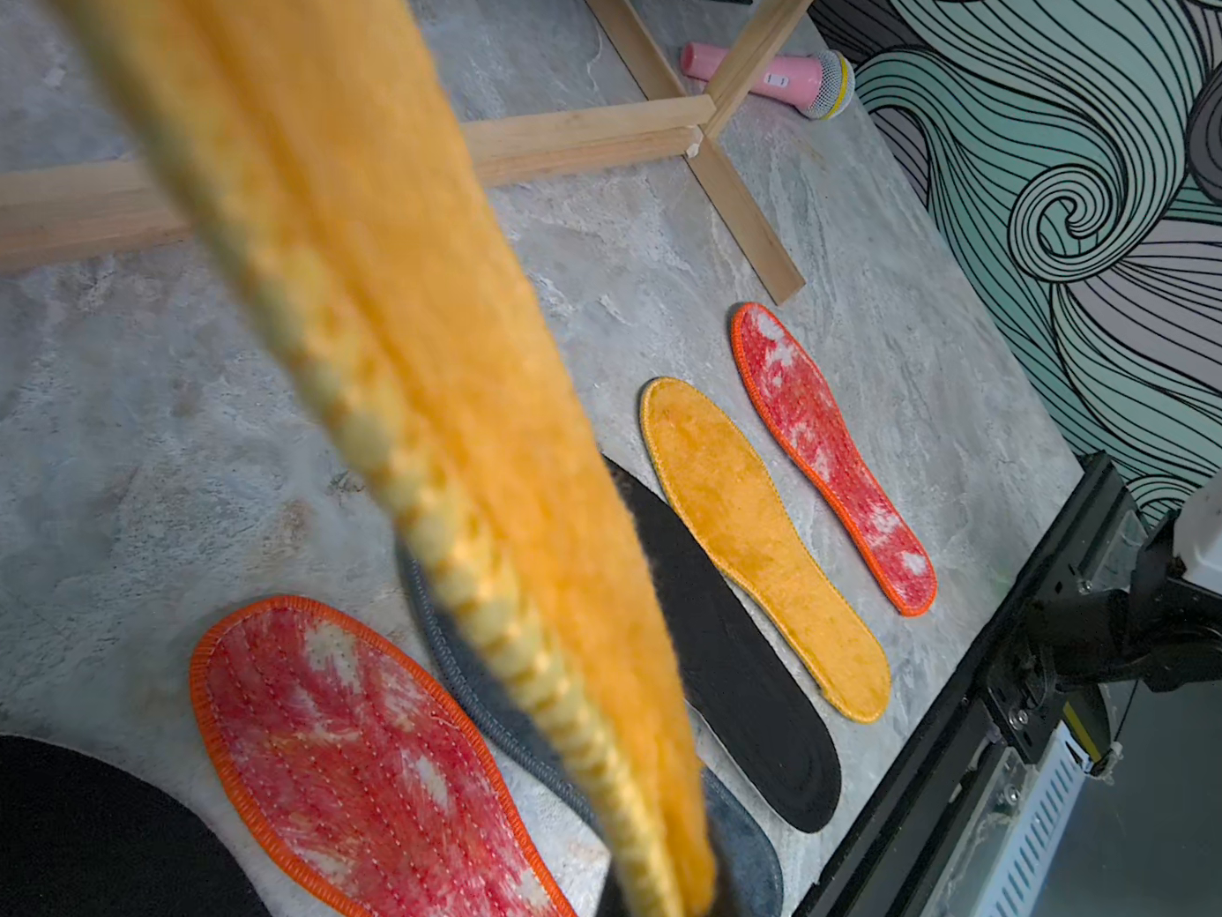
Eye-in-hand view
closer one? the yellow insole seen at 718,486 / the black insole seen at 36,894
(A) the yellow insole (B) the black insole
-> B
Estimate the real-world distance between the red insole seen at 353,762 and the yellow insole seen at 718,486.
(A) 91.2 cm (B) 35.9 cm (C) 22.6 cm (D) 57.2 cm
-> C
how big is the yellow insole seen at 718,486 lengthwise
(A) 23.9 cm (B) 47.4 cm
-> A
